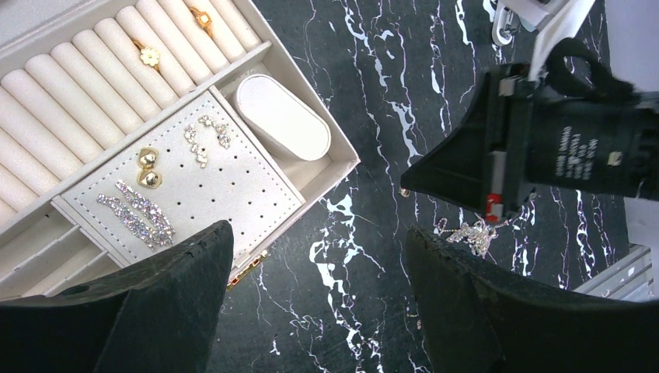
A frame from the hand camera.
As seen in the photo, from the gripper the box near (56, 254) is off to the left.
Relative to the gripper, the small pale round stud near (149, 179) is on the left.
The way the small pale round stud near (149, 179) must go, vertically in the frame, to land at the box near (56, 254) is down.
